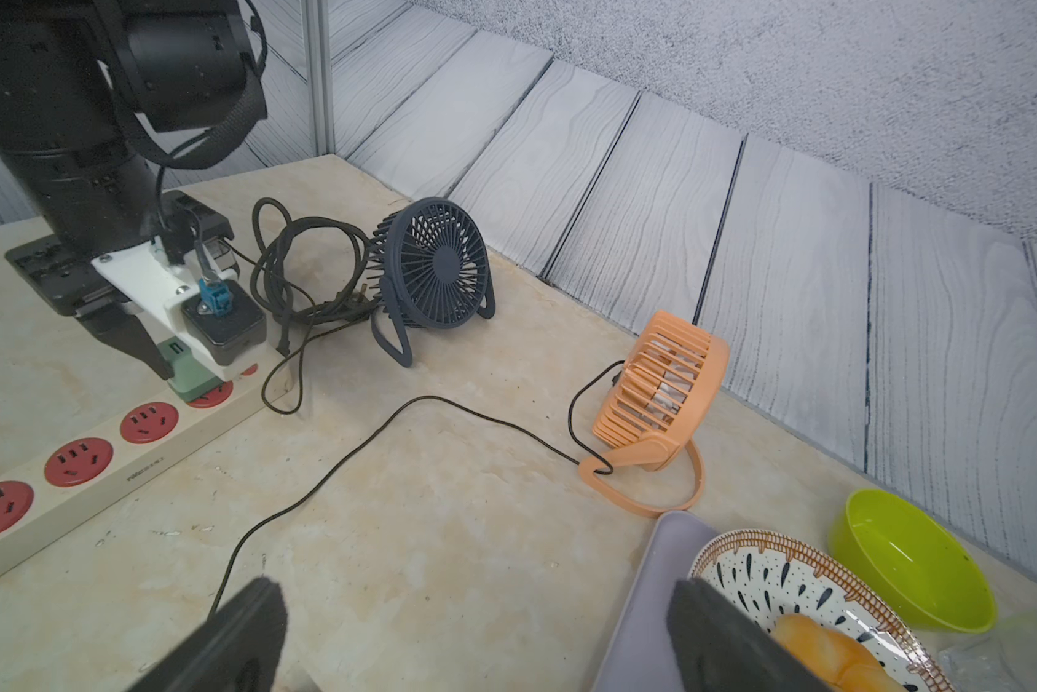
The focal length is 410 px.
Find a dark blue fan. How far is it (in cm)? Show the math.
Pixel: (429, 259)
Opposite edges: (387, 217), (452, 327)
Span in the image = √((452 − 387)² + (327 − 217)²) = 128 px
Real span ≈ 12.1 cm
Depth = focal length × real span ÷ span in the image = 410 × 12.1 ÷ 128 = 38.8 cm
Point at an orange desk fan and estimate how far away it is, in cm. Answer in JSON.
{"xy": [663, 393], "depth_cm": 32.7}
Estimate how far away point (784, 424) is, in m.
0.515
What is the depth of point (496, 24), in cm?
51.1
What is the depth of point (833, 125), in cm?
38.6
